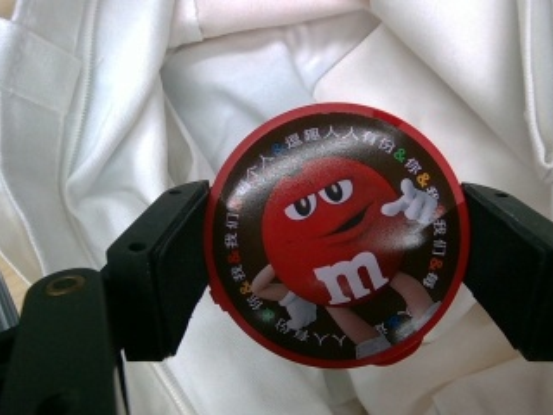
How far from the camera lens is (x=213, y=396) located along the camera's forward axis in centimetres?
15.4

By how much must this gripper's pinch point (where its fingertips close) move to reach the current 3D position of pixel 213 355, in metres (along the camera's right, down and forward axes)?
(-0.045, 0.058, 0.046)

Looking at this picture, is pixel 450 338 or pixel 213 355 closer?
pixel 213 355

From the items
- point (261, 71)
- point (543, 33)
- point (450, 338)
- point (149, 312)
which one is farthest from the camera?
point (261, 71)

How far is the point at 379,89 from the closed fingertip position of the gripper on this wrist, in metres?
0.116

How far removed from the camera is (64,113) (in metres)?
0.165

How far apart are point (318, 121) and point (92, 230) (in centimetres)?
12.8

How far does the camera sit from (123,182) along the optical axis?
18.4cm

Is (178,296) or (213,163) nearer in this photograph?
(178,296)

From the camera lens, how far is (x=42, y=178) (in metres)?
0.159

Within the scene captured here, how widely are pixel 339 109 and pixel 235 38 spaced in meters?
0.147

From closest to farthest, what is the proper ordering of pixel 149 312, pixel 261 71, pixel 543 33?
pixel 149 312, pixel 543 33, pixel 261 71

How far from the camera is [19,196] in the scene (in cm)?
14.5

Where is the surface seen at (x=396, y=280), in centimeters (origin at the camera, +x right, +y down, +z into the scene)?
(2.8, 1.7, 8.4)

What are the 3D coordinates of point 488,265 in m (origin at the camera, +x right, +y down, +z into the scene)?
(0.049, 0.013, 0.083)

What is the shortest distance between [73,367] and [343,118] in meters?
0.068

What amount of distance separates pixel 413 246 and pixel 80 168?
0.488 ft

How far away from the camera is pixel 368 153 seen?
3.33 inches

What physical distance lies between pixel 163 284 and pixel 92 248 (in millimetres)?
115

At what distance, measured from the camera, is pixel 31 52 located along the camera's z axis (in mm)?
148

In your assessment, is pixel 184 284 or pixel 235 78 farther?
pixel 235 78

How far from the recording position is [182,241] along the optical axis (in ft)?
0.265

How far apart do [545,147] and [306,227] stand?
110 mm

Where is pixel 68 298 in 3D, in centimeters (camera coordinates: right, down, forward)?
(-3.5, 1.5, 6.7)

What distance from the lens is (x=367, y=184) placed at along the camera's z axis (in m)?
0.084

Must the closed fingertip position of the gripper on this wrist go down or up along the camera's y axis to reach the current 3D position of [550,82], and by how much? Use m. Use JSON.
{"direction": "up", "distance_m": 0.050}

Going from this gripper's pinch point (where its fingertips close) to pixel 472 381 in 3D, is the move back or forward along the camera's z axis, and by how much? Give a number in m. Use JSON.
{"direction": "forward", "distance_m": 0.042}
